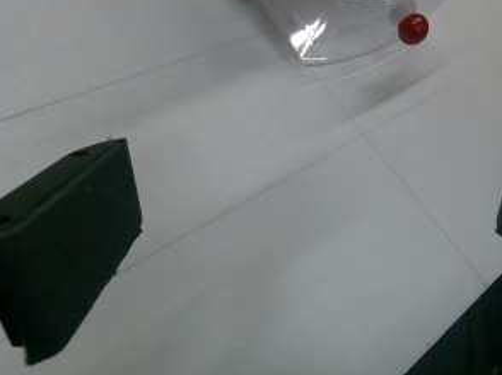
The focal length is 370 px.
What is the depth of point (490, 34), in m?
0.294
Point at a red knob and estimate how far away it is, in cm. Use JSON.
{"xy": [412, 28], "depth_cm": 20.8}
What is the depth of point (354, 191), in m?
0.200
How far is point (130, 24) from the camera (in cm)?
21.3
